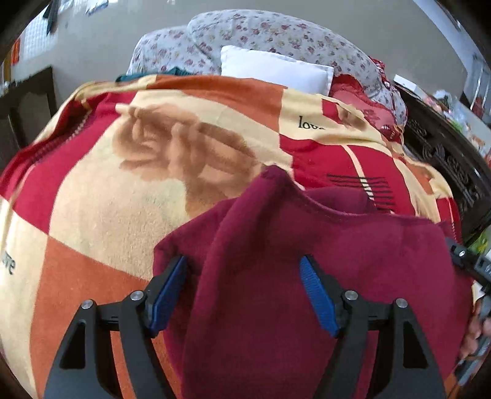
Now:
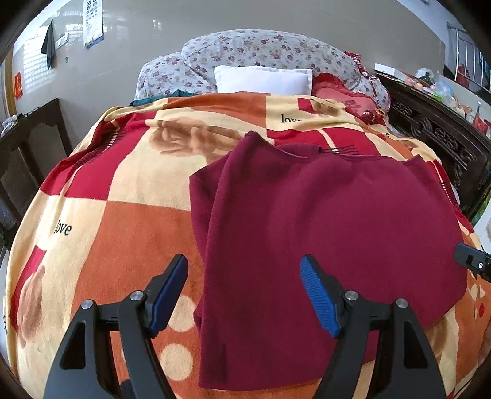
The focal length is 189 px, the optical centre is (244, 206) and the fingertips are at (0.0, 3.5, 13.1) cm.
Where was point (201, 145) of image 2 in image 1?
[184, 156]
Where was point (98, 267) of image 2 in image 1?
[47, 334]
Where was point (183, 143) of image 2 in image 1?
[158, 148]
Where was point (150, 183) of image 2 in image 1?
[96, 225]
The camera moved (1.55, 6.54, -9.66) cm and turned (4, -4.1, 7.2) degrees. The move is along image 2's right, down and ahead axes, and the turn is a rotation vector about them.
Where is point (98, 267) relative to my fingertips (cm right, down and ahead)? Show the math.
In image 1: (47, 334)
Lens distortion: too large to triangulate
Depth by eye ~ 15.8 cm
Right of the camera ~ -16.6 cm
Down from the camera ~ 6.9 cm
From the fingertips = (right, down, depth) - fingertips = (-16.6, 6.9, 15.8) - (0.0, 3.5, 13.1) = (-16.6, 3.4, 2.7) cm
Between the fingers? no
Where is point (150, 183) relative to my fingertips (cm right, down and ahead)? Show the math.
In image 1: (96, 225)
Lens distortion: too large to triangulate
Depth by eye ~ 21.9 cm
Right of the camera ~ -12.0 cm
Down from the camera ~ -3.0 cm
From the fingertips = (right, down, depth) - fingertips = (-12.0, -3.0, 21.9) - (0.0, 3.5, 13.1) = (-12.0, -6.5, 8.8) cm
Between the fingers? no
